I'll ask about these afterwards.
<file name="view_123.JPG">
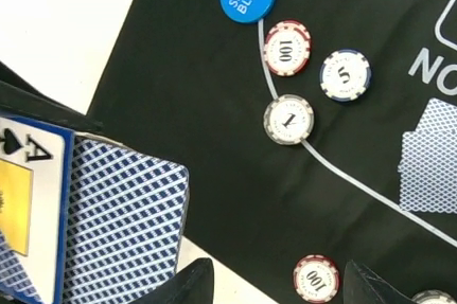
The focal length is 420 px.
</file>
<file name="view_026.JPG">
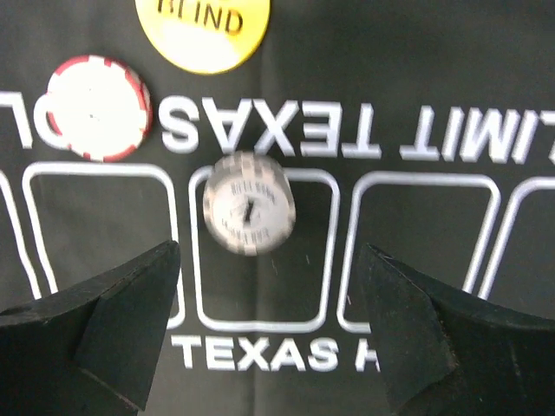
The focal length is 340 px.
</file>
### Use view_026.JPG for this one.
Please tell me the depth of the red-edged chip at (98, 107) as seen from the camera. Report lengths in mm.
Estimated at 137 millimeters.

